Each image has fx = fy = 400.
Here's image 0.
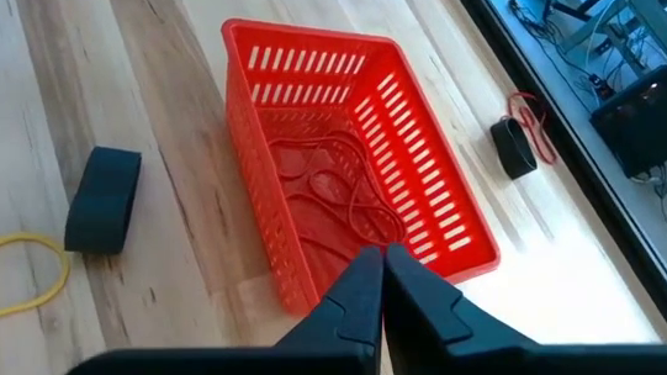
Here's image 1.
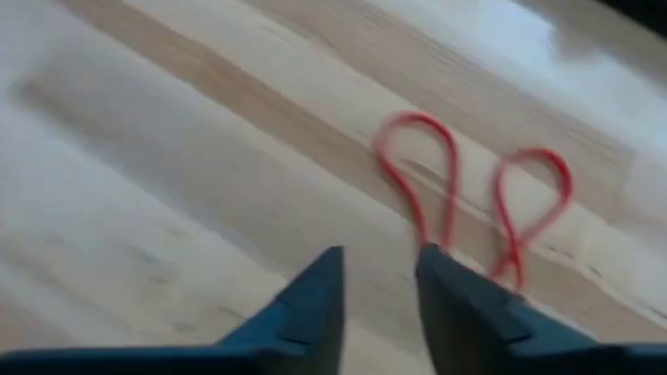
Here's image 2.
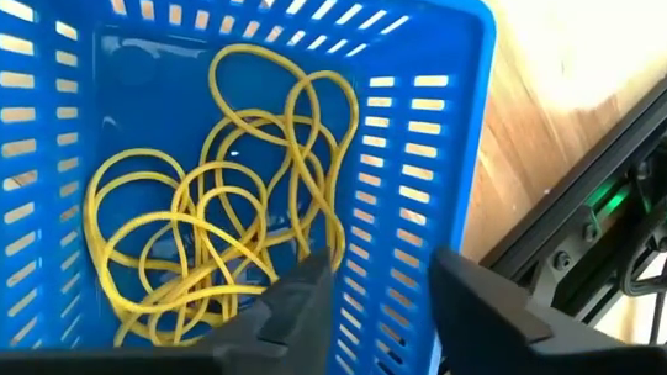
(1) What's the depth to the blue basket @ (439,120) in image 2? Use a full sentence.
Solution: The distance between the lens and the blue basket @ (439,120) in image 2 is 4.6 inches.
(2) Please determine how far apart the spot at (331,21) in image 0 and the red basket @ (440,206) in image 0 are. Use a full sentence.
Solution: Going straight from the spot at (331,21) in image 0 to the red basket @ (440,206) in image 0 covers 7.4 inches.
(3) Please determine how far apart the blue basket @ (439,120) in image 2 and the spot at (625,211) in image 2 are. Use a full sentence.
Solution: Measured in 3D, the distance from the blue basket @ (439,120) in image 2 to the spot at (625,211) in image 2 is 6.1 inches.
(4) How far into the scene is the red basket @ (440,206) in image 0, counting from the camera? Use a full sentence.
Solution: Seen from the camera, the red basket @ (440,206) in image 0 lies at a depth of 9.0 inches.
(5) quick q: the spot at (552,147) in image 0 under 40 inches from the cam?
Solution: Yes.
